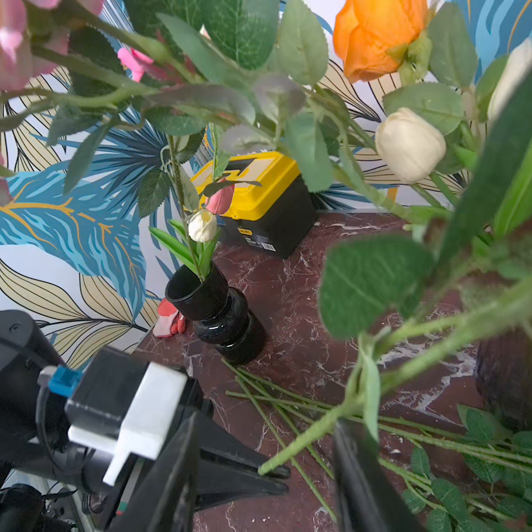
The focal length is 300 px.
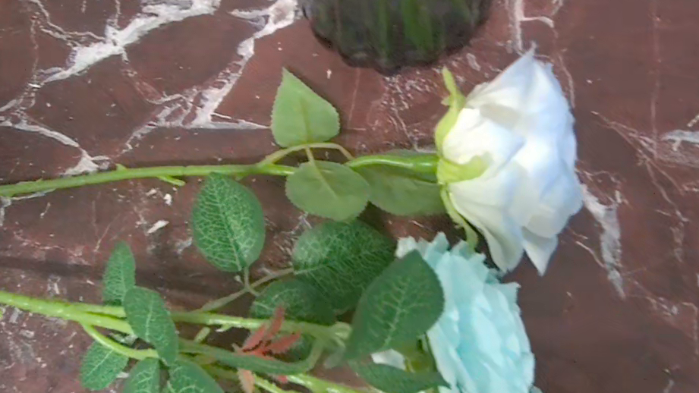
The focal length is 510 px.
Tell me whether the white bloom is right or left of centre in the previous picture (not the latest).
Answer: Right
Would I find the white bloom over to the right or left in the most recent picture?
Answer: Right
